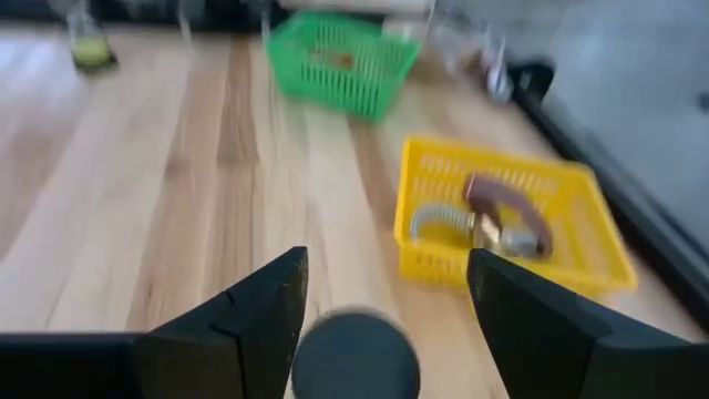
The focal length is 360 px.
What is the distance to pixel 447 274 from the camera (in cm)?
24.6

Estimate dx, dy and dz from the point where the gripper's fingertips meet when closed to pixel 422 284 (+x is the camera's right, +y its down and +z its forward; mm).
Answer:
(39, 42, 159)

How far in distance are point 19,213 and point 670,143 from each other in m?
2.975

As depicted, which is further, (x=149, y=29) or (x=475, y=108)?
(x=149, y=29)

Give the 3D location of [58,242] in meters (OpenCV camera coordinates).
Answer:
(-0.214, 0.029, 0.258)

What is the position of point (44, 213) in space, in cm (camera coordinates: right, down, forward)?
(-23.7, 0.9, 27.3)

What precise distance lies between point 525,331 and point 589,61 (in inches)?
140.21

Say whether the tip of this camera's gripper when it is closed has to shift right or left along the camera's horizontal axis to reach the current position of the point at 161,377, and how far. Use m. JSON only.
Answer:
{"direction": "left", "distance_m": 0.032}

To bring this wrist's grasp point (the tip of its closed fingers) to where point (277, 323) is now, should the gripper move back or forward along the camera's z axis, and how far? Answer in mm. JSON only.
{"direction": "back", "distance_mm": 32}

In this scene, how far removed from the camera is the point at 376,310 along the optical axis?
0.822ft

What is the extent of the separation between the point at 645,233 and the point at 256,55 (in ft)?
1.547

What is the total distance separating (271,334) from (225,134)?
0.321 m

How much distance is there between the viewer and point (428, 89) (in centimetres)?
46.8

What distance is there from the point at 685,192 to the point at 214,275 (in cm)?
249.3

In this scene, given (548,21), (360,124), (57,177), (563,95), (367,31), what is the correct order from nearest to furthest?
(57,177)
(360,124)
(367,31)
(563,95)
(548,21)

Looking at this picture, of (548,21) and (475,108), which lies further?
(548,21)

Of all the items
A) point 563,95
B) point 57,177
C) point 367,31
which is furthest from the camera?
point 563,95

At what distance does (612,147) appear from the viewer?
2.120 meters

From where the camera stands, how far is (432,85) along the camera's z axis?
1.555 feet

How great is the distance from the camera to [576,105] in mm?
2402

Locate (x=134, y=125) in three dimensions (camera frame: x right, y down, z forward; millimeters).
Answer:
(-217, -75, 353)

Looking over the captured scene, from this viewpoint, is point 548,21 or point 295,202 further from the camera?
point 548,21

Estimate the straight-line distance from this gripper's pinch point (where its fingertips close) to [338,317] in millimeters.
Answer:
44

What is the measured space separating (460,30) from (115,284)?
50.9 centimetres

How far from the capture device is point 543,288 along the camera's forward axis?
3.06 inches

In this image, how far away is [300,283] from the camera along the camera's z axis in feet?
0.309

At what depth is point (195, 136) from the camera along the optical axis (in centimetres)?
35.2
